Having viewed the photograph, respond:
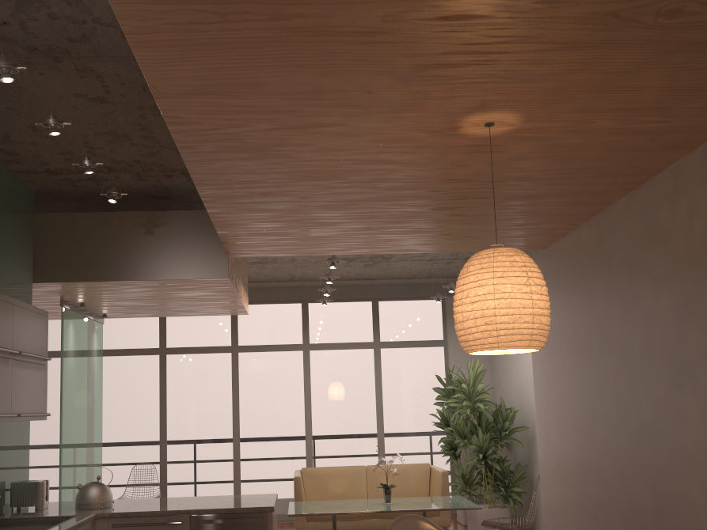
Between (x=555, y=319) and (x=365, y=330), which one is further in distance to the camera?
(x=365, y=330)

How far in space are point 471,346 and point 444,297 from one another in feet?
24.1

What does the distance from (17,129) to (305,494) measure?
553 centimetres

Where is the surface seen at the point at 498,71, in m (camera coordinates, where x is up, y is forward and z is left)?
(0.73, 2.75, -0.55)

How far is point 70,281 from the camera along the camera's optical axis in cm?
553

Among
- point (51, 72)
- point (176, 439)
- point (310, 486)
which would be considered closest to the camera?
point (51, 72)

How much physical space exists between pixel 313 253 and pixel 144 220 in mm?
1406

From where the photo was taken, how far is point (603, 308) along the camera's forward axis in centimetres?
472

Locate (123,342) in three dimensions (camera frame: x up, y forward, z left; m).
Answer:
(-1.10, 9.76, 3.26)

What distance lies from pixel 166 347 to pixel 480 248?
564 centimetres

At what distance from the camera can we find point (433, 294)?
1020 centimetres

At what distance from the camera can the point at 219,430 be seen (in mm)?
9607

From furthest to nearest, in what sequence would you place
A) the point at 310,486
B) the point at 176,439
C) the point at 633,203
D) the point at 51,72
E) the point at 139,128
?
the point at 176,439, the point at 310,486, the point at 139,128, the point at 633,203, the point at 51,72

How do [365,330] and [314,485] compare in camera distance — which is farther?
[365,330]

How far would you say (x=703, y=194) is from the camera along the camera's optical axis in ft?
11.8

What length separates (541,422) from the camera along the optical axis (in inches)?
232

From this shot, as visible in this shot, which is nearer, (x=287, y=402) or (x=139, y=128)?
(x=139, y=128)

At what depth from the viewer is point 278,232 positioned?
16.3 feet

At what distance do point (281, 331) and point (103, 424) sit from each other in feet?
9.21

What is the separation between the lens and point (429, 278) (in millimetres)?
10297

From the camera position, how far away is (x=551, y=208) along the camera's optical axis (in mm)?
4644

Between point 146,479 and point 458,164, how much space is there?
7474 mm

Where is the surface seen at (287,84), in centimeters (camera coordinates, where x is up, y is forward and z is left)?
(70, 276, 25)
